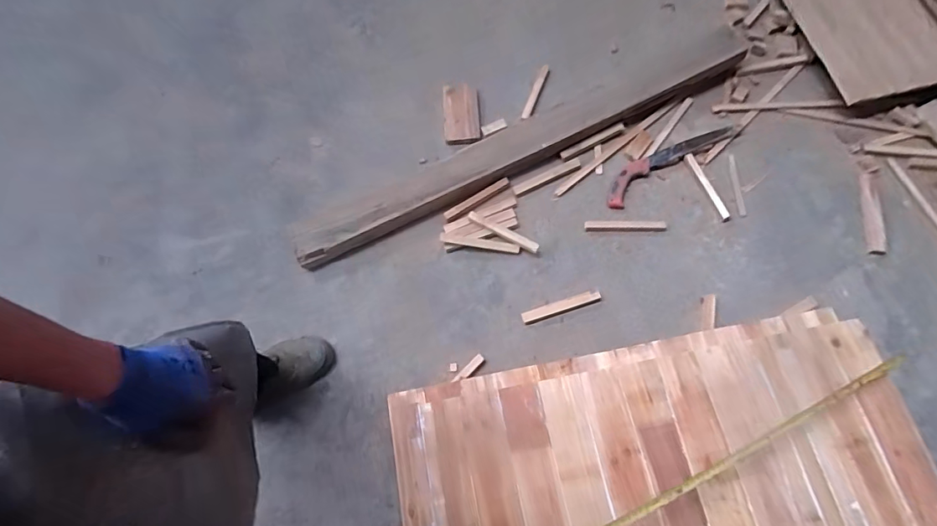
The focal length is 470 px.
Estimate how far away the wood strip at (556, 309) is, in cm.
100.8
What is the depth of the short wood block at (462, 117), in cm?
118.2
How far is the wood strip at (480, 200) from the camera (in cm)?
109.6
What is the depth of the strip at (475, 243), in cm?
106.6
